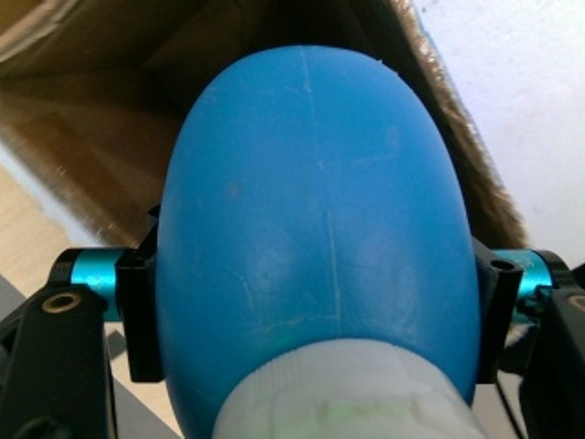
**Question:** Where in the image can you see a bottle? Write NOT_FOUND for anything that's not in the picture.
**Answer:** (317, 238)

